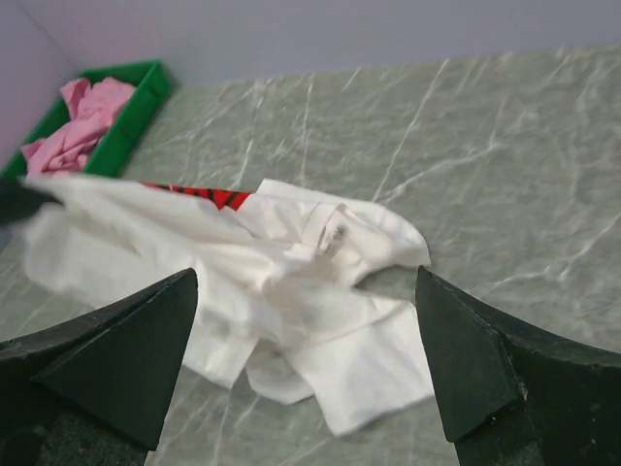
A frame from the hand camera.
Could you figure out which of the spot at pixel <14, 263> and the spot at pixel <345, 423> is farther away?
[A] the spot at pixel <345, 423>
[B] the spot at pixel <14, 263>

B

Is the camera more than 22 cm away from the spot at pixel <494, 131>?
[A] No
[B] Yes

B

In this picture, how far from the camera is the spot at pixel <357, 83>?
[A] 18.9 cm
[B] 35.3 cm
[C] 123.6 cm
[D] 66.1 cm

D

